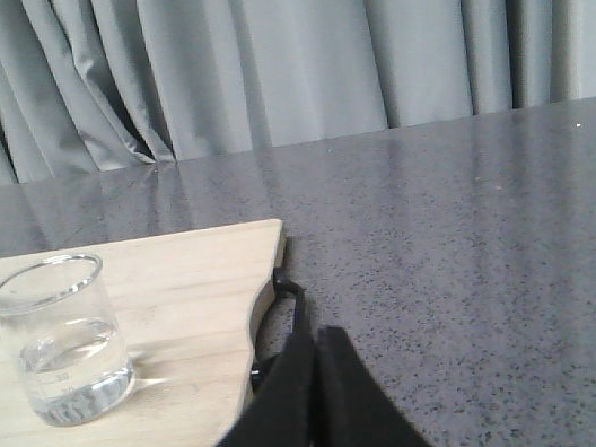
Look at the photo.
**Question:** What distance separates the surface at 142,64 from the camera, in m? Answer in a sentence.
**Answer:** The image puts the surface at 142,64 at a depth of 0.728 m.

**Question:** depth of the surface at 447,365
(in m) Answer in a sentence.
**Answer:** The surface at 447,365 has a depth from the camera of 0.261 m.

**Question:** What depth does the camera see the surface at 142,60 at, in m? Answer in a sentence.
**Answer:** Measured from the camera, the surface at 142,60 is 0.727 m away.

**Question:** Are the camera and the surface at 207,157 less than 0.4 m apart? Yes or no?
**Answer:** no

**Question:** In this image, which is closer: the surface at 375,138 or the surface at 454,362? Answer in a sentence.
**Answer:** Comparing the surface at 375,138 and the surface at 454,362, the smaller distance from the camera belongs to the surface at 454,362.

